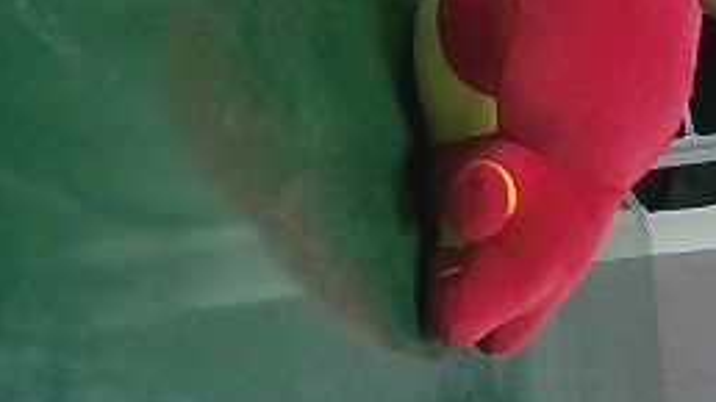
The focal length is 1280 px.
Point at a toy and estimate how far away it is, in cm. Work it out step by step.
Location: (556, 37)
Endpoints: (428, 119), (681, 119)
Size in the image = 681 - 428 = 253 px
Actual size: about 10.3 cm
Distance = focal length * actual size / size in the image = 1280 * 10.3 / 253 = 52.1 cm
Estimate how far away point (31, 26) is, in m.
0.237
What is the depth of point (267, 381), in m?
0.331
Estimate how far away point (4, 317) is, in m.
0.219
